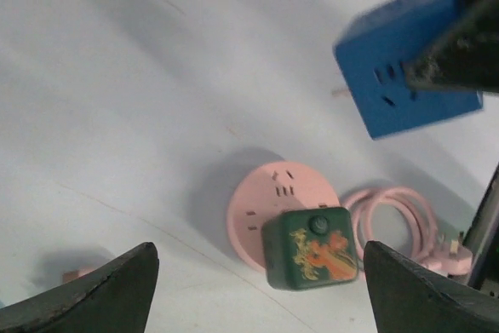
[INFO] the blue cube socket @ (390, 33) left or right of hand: right
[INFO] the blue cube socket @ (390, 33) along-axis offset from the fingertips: 4in
